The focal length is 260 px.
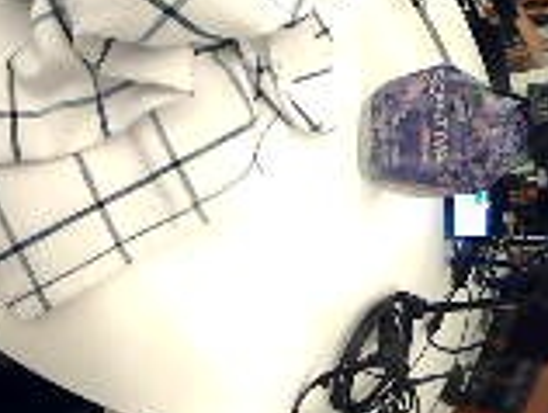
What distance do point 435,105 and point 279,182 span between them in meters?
0.151

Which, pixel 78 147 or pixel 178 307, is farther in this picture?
pixel 178 307

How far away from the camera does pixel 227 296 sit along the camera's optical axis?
0.660 feet

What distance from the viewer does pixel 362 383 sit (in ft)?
1.061

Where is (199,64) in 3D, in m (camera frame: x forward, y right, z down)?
(0.157, -0.046, -0.097)

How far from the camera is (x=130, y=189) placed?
0.468ft

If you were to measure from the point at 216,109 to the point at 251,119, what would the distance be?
1.08 inches

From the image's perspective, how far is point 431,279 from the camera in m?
0.388

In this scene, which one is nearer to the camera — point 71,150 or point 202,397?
point 71,150

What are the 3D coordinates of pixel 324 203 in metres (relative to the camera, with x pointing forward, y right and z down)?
(0.247, 0.047, -0.003)

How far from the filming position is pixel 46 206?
115mm

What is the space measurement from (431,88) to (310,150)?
0.126m

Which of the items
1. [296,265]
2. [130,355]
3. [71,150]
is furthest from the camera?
[296,265]

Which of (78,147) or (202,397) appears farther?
(202,397)

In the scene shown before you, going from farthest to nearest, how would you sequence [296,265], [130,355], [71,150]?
[296,265] → [130,355] → [71,150]

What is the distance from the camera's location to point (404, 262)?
1.095 feet

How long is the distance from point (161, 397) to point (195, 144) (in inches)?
8.21

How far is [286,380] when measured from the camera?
240 mm

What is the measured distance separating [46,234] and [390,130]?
292mm

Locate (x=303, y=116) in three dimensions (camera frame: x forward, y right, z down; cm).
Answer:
(21.6, 2.7, -7.5)

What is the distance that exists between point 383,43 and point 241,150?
0.869 ft

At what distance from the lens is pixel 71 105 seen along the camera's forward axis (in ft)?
0.368

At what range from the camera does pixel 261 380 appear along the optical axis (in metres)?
0.225
